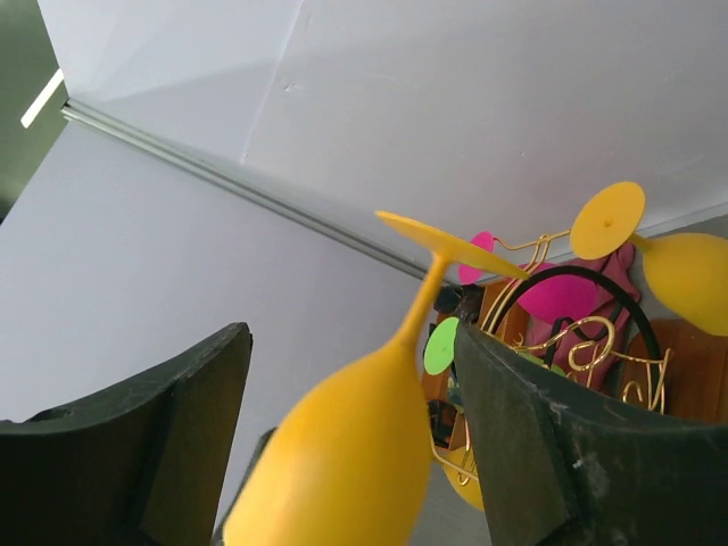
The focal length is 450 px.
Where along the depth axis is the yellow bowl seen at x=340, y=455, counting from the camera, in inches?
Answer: Approx. 7.3 inches
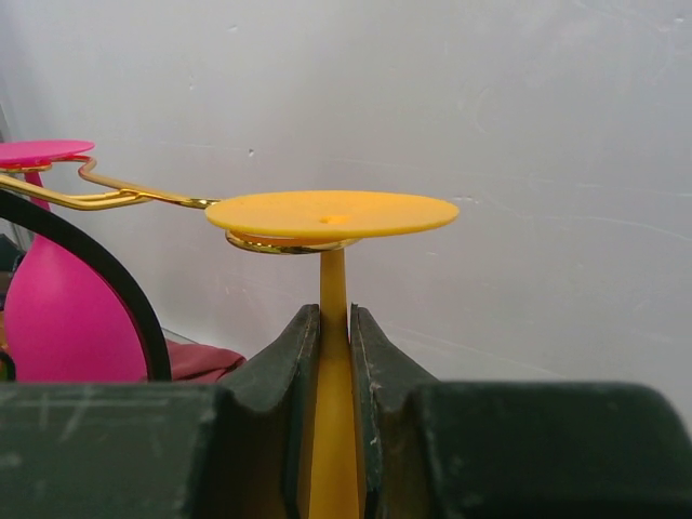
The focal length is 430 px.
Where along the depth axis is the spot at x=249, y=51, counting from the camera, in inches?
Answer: Approx. 13.7 inches
